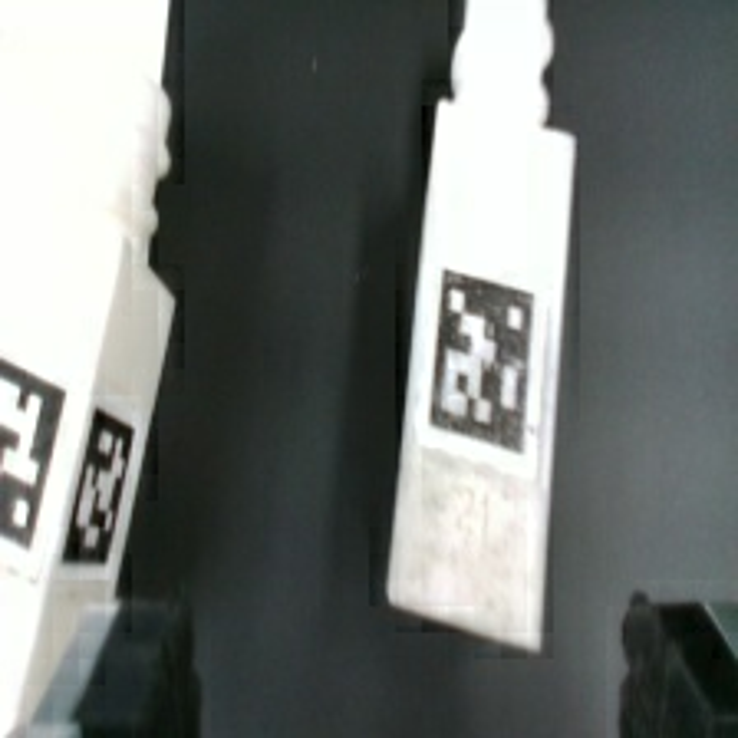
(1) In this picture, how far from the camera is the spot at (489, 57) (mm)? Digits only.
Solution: 125
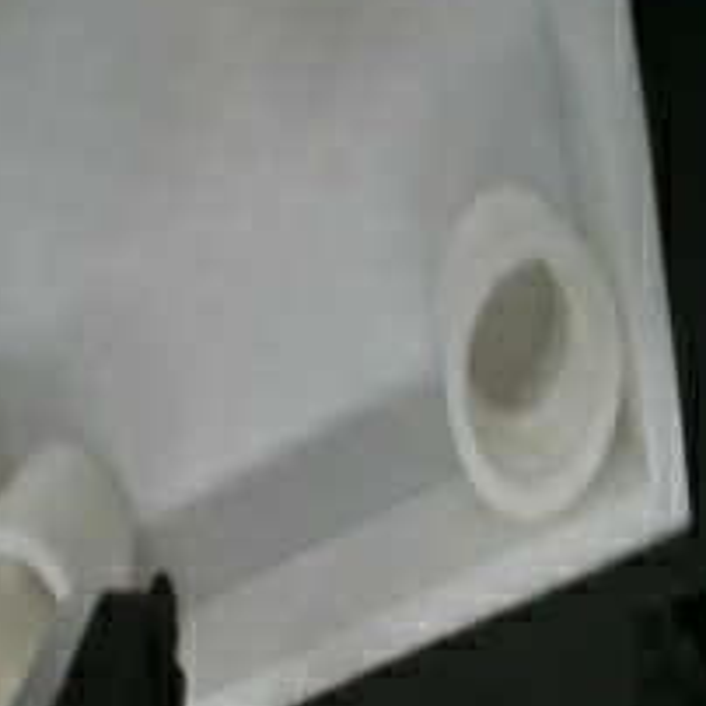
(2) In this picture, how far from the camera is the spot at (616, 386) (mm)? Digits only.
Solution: 108
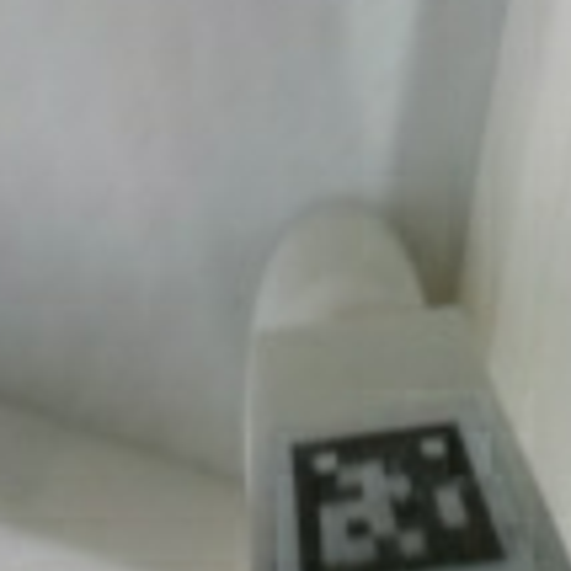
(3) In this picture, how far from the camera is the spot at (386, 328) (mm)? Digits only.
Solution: 112
